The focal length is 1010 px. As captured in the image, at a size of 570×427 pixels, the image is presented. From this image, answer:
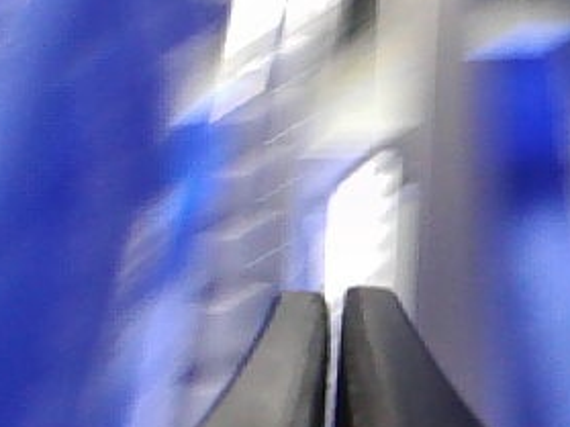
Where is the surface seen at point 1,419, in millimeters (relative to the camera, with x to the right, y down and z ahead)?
(-76, 55, 285)

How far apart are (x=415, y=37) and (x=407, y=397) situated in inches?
15.22

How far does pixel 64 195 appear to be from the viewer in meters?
0.327

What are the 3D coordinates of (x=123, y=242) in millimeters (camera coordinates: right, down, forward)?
(-61, 11, 389)

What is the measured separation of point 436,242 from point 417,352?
0.918ft

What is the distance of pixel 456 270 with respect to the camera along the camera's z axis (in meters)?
0.369

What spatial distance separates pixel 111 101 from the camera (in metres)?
0.367

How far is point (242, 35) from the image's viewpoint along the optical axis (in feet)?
1.718

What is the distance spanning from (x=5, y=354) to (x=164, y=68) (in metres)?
0.187

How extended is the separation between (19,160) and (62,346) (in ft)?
0.254

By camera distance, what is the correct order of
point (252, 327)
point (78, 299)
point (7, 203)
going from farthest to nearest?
point (252, 327) > point (78, 299) > point (7, 203)

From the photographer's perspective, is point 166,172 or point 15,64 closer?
point 15,64

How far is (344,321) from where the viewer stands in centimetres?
11.4

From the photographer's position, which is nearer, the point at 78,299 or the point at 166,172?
the point at 78,299

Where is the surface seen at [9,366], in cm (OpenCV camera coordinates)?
(-7.6, 4.2, 29.0)

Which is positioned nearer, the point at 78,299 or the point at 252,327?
the point at 78,299

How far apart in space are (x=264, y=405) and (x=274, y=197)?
35.2 centimetres

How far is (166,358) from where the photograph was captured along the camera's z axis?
0.395m

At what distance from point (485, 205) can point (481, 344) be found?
3.21 inches

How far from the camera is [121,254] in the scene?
38.6 cm

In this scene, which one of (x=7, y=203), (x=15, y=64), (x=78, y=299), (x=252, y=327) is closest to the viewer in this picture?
(x=15, y=64)

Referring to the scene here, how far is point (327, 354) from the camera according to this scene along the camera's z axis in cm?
10.9

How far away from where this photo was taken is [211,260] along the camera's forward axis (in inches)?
16.65
